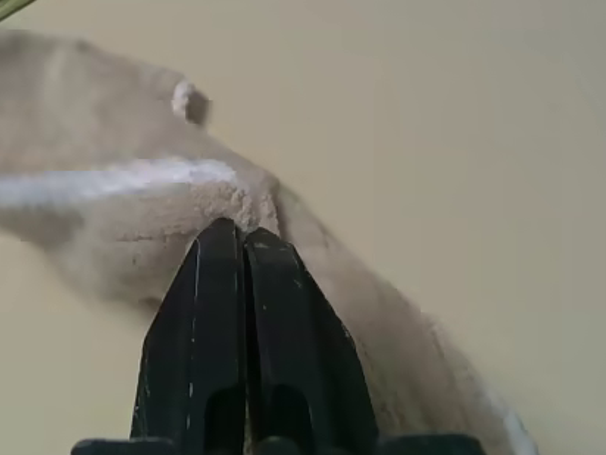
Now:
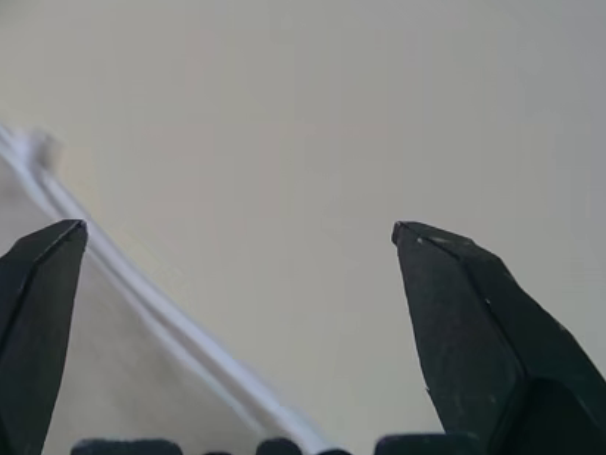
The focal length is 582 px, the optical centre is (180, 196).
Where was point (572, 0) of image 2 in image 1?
out of view
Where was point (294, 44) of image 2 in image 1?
[337, 26]
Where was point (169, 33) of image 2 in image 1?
[215, 47]
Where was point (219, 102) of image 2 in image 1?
[276, 100]
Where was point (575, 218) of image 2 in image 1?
out of view
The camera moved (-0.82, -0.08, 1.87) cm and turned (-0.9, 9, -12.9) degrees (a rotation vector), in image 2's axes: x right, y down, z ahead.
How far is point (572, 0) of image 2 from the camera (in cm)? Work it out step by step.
Match in image 1: out of view, so can't triangulate
Depth by eye ≈ 41.9 cm
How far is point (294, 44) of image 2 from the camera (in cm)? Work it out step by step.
Match in image 1: (337, 26)
Lens distortion: small
With the camera's turn undone = (337, 26) rotated by (0.9, -9, 12.9) degrees = (277, 50)
Disparity in x = 277 − 294 = -17 px
Pixels from centre = 277 − 180 = 97 px
Depth = (focal length × move right − pixels from centre × move ahead) ÷ disparity = (582 × (-0.82) − 97 × 1.87) ÷ (-17) = (-477.24 − 181.39) ÷ (-17) = -658.63 ÷ (-17) = 38.7 cm
